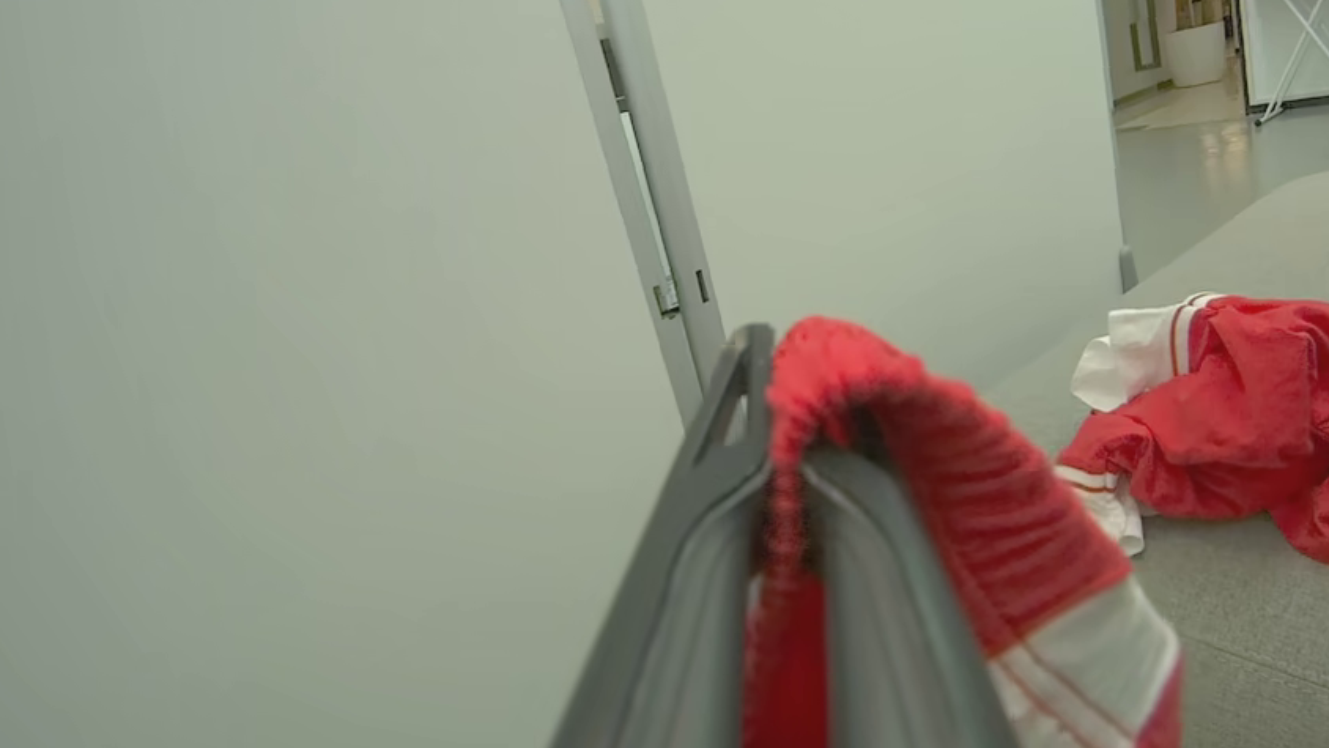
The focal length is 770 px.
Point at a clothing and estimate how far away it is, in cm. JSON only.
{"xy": [1240, 424], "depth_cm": 39.9}
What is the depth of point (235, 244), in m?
0.53
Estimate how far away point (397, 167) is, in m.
0.60
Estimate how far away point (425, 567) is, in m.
0.63
